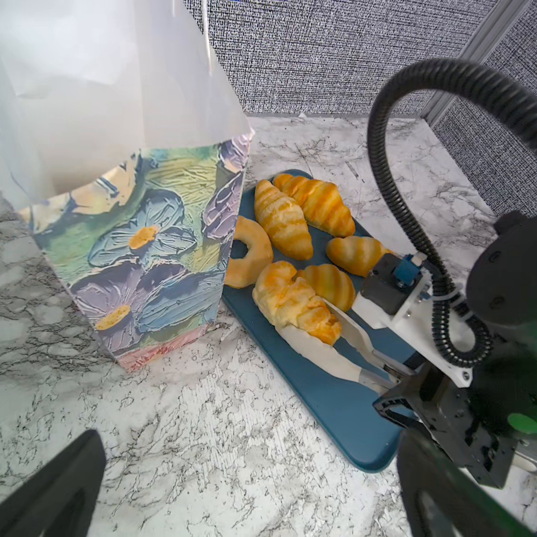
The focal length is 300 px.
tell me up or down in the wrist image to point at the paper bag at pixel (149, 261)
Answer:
up
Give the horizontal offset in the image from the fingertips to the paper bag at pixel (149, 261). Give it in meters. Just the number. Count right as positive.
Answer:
-0.059
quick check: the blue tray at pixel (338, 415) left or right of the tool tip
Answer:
right
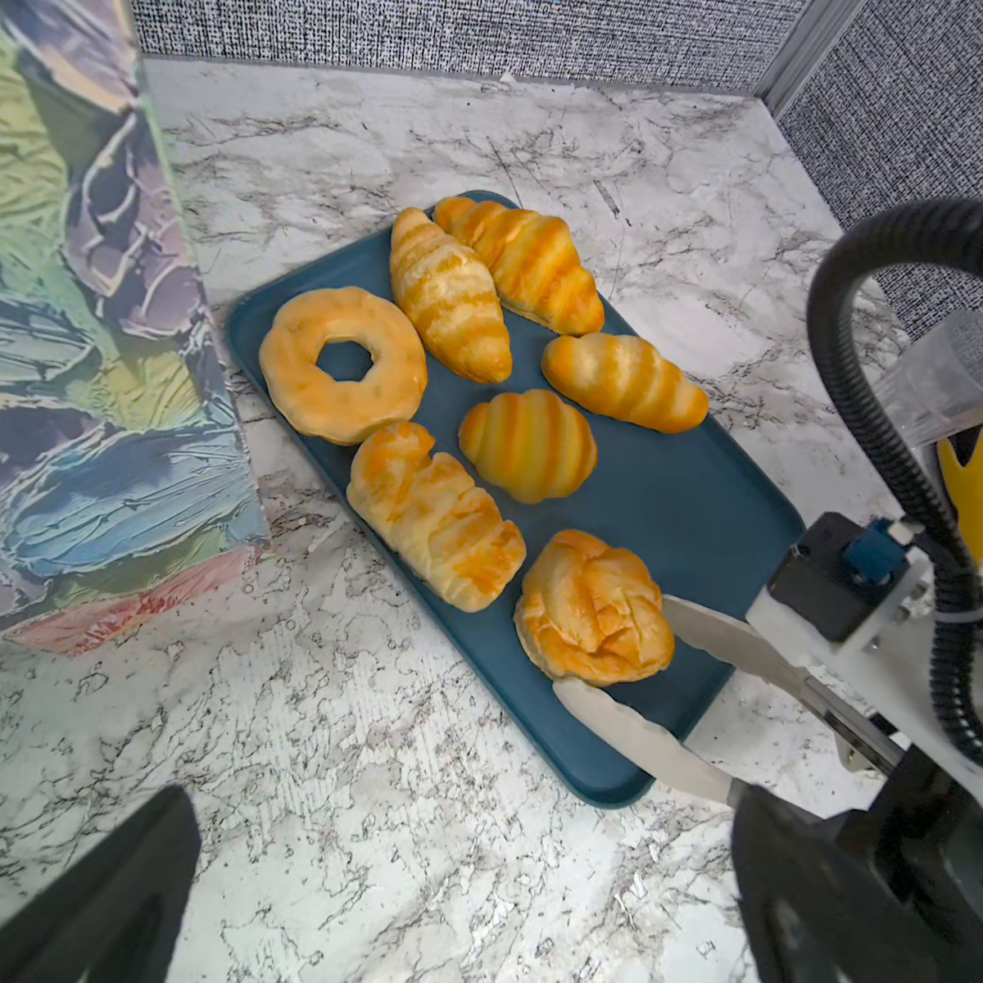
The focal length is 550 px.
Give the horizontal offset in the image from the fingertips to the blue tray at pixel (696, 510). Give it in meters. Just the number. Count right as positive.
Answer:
+0.178
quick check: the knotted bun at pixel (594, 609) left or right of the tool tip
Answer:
right
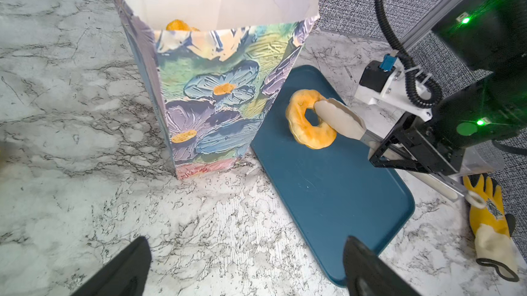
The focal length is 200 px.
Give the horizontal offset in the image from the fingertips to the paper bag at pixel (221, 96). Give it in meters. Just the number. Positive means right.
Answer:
-0.017
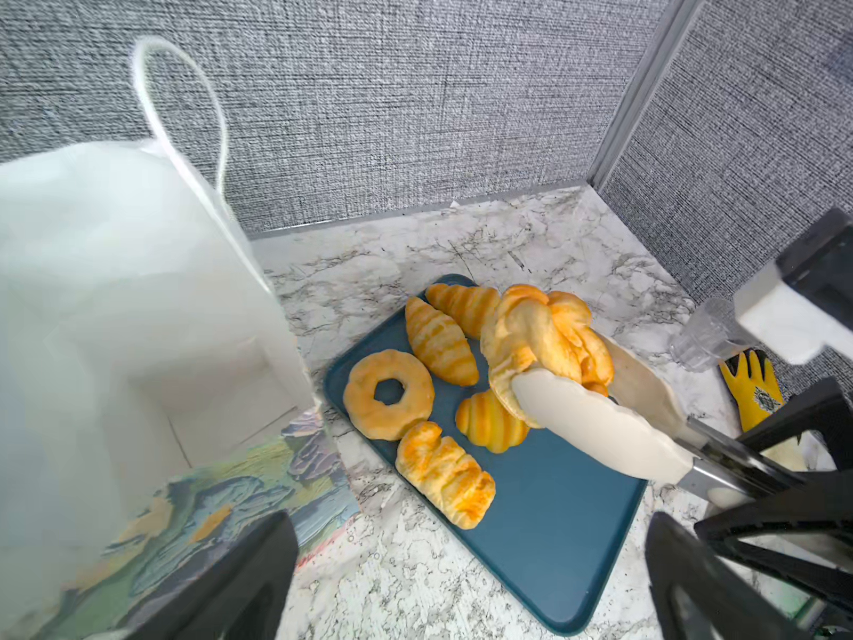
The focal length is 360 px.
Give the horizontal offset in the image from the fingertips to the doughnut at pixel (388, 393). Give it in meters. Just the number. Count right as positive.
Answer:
-0.091
